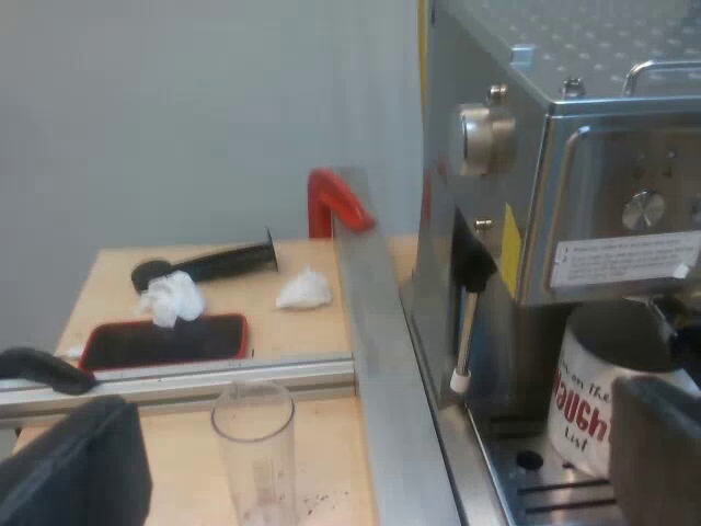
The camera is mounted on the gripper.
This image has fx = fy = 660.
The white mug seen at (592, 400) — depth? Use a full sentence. The camera is separated from the white mug seen at (592, 400) by 0.409 meters.
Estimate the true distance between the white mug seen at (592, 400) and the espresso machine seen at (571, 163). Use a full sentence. The distance of the white mug seen at (592, 400) from the espresso machine seen at (571, 163) is about 0.192 meters.
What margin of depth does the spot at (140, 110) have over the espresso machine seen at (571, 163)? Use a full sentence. The depth of the spot at (140, 110) exceeds that of the espresso machine seen at (571, 163) by 0.606 meters.
